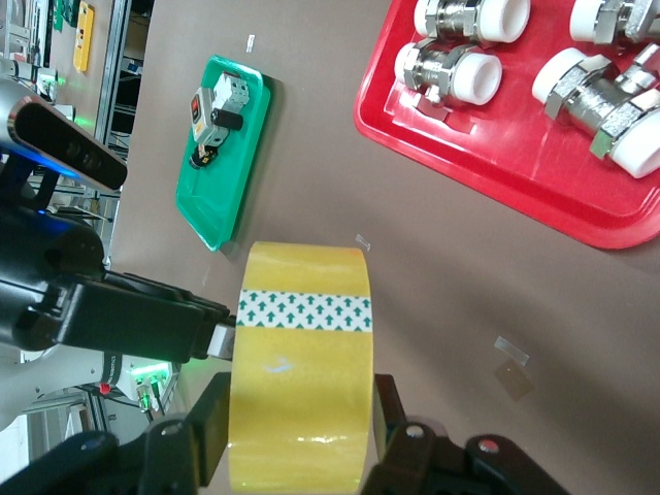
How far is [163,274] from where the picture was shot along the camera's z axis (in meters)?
1.036

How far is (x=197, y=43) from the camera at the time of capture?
3.067ft

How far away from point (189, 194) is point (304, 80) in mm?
418

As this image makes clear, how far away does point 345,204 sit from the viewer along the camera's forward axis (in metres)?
0.520

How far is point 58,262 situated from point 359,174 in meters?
0.352

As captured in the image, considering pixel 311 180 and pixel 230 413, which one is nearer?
pixel 230 413

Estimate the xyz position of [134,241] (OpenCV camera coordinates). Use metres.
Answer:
(-0.628, -0.023, 1.260)

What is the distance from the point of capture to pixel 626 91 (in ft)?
0.857

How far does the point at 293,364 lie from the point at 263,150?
59.8cm

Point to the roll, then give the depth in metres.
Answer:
(301, 361), 0.134 metres

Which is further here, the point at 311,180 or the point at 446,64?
the point at 311,180

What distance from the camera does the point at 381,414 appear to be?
129 millimetres

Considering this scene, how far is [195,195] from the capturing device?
88.0cm

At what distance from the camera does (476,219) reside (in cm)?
38.1

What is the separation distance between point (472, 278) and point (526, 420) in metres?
0.129

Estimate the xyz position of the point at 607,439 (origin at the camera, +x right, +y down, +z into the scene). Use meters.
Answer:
(0.204, 0.141, 0.293)

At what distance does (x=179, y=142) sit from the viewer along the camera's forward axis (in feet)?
3.258

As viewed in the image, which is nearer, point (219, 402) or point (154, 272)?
point (219, 402)
